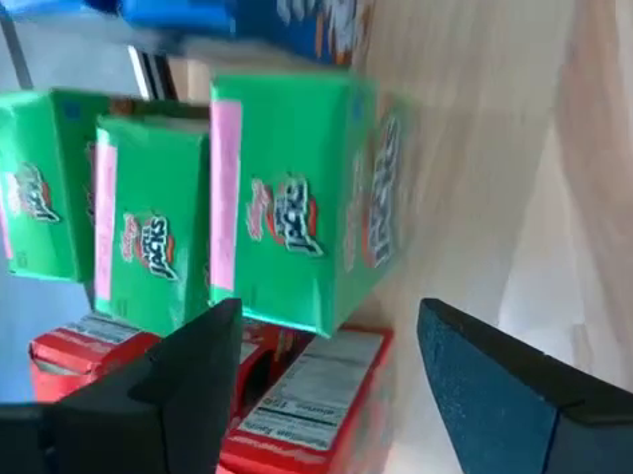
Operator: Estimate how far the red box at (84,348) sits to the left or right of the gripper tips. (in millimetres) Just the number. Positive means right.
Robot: -98
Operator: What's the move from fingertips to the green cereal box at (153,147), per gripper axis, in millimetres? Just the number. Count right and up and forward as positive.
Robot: [-54, 38, 36]
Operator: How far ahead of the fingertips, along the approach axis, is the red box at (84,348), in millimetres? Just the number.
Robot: 56
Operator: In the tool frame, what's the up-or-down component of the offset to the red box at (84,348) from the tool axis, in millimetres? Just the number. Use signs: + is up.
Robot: -46
